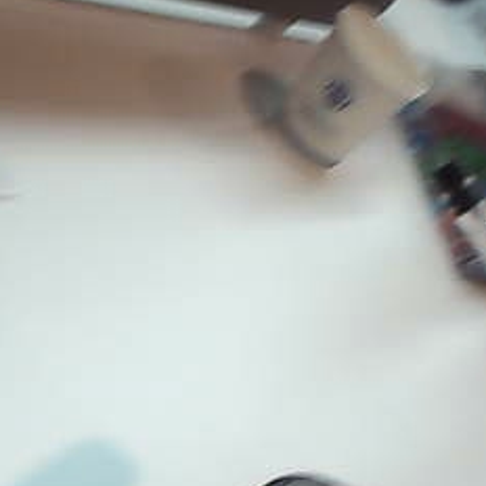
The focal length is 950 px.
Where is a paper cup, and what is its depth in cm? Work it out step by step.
Location: (361, 76)
Opposite edges: (293, 140), (395, 38)
Size in pixels = √((395 − 293)² + (140 − 38)²) = 144 px
Actual size ≈ 9.3 cm
Distance from the camera = focal length × actual size / size in pixels = 950 × 9.3 / 144 = 61.4 cm
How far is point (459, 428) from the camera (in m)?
0.58
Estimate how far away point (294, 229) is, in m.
0.60
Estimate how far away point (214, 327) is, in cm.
49.9
